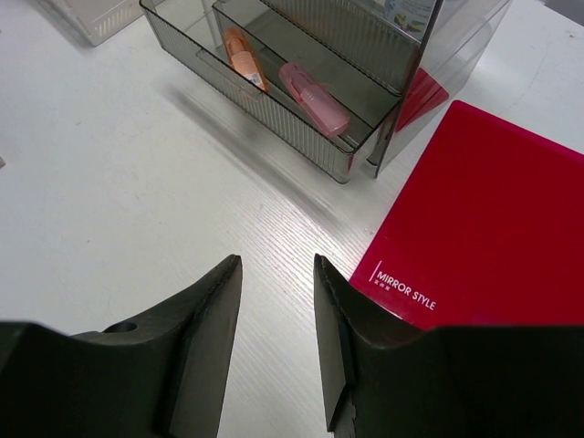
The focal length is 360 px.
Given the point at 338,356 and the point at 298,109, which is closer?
the point at 338,356

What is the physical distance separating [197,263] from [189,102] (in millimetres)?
187

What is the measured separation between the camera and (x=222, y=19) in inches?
15.13

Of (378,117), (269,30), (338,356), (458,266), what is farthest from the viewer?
(269,30)

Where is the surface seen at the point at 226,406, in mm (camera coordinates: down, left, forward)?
(149, 54, 290)

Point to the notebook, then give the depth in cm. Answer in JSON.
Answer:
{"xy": [484, 210], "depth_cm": 33.2}

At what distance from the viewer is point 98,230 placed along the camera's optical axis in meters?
0.350

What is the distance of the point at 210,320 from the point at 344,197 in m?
0.271

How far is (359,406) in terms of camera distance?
0.064 metres

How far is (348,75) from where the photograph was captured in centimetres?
39.4

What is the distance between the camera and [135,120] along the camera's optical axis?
1.295 ft

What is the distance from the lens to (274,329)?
0.309m

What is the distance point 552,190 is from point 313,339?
0.878 ft

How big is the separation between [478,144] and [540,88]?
0.109m

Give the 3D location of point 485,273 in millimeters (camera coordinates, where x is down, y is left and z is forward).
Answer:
(43, -168, 309)

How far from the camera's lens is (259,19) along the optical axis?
0.433 m

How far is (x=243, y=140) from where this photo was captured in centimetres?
37.9

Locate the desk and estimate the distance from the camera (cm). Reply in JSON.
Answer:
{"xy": [109, 164], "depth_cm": 37.6}

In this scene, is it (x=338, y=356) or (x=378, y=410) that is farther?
(x=338, y=356)
